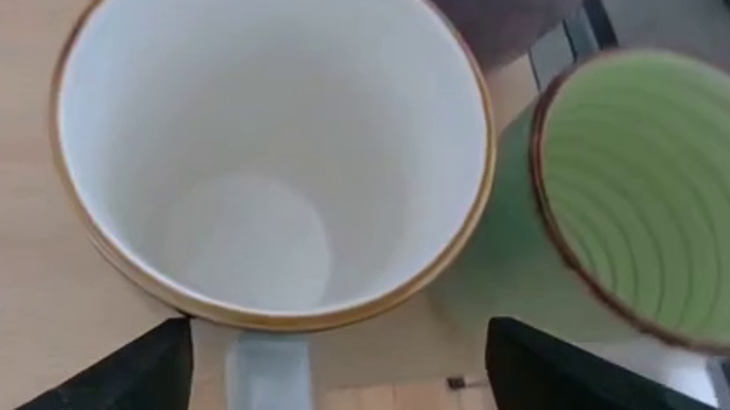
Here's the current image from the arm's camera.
Prompt: Of the spot at 185,75 and the spot at 673,275, which is a longer way from the camera? Tell me briefly.
Response: My answer is the spot at 673,275.

Prompt: Is the spot at 117,98 less than 6 inches out from the lens?
Response: Yes

Prompt: how far between the spot at 419,92 and the spot at 564,0
Measure in inches. Tell me briefly.
Response: About 3.6 inches.

Prompt: Give me the direct distance from the spot at 117,98 to the spot at 484,185. Measure in inches. Tell me briefly.
Response: About 3.2 inches.

Prompt: Tell me the distance from the camera to the spot at 484,185. Measure in inches. Tell me briefly.
Response: Estimated at 4.7 inches.

Prompt: depth from camera for the spot at 564,0
Measure in inches. Tell me briefly.
Response: I'd estimate 8.0 inches.

